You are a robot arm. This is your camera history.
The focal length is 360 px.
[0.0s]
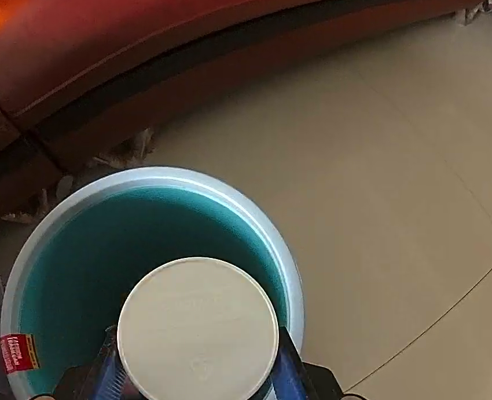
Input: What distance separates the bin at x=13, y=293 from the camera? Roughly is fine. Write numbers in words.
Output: two hundred thirty-one millimetres
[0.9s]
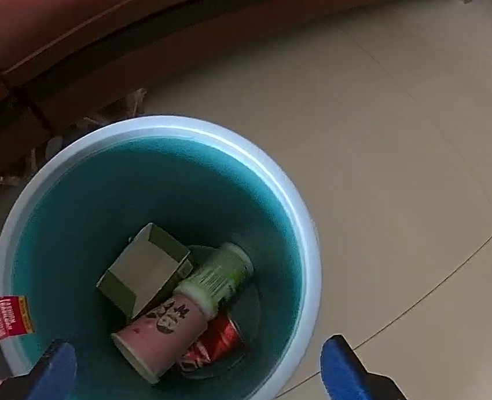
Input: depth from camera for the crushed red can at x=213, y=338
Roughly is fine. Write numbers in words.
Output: three hundred sixty-nine millimetres
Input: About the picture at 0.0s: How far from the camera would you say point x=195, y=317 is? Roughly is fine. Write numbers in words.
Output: ninety-nine millimetres
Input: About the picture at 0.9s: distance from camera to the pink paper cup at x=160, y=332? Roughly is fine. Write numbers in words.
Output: three hundred eighteen millimetres
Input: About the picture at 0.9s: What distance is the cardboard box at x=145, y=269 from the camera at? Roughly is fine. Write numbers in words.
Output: three hundred sixty millimetres
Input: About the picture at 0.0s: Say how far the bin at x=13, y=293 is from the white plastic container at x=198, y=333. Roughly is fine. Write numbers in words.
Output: two hundred eighteen millimetres
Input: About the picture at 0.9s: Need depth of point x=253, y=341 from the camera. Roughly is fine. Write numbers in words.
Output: three hundred ninety-seven millimetres
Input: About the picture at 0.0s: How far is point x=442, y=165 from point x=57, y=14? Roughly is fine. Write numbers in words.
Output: eight hundred fifty-four millimetres
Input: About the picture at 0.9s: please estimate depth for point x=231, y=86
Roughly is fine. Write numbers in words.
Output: seven hundred ninety-seven millimetres
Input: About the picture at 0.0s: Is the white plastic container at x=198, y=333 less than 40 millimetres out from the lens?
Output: no
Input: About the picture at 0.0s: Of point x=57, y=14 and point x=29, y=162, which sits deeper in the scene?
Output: point x=29, y=162
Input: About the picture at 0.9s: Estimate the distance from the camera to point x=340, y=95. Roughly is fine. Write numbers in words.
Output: seven hundred ninety-seven millimetres
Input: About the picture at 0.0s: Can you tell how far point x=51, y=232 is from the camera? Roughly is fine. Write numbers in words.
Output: two hundred sixty millimetres
